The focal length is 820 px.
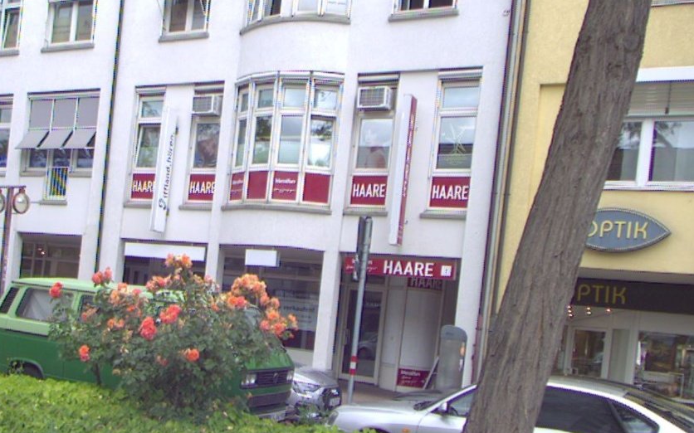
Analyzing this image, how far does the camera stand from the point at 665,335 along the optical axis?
62.5 ft

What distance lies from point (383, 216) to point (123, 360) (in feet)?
40.3

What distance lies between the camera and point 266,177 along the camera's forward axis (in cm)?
1935

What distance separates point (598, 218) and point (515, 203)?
11.3 m

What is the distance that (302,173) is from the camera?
19.1m

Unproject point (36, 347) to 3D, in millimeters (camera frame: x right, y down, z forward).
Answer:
(-4365, 1735, 10975)

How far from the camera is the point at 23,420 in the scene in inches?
253

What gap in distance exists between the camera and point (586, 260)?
20.4 ft

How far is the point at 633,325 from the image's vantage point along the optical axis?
18.7 m

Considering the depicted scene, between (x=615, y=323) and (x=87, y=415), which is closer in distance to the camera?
(x=87, y=415)

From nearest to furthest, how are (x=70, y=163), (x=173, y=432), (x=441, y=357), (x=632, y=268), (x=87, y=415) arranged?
1. (x=173, y=432)
2. (x=87, y=415)
3. (x=632, y=268)
4. (x=441, y=357)
5. (x=70, y=163)

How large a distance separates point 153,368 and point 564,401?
4.33m

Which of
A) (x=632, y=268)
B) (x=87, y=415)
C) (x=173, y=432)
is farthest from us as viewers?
(x=632, y=268)

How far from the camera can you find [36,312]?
1130 centimetres

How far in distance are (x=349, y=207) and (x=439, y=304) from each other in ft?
12.6

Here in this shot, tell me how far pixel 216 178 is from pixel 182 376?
14.0 m

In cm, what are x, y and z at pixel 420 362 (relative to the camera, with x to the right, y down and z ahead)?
(180, 348, 2059)

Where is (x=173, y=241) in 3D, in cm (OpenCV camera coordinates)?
(-440, 58, 2050)

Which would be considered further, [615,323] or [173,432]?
[615,323]

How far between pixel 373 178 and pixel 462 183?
6.54 ft

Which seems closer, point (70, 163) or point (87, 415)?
point (87, 415)

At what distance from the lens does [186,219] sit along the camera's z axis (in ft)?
67.2

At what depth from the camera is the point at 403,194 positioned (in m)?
17.9
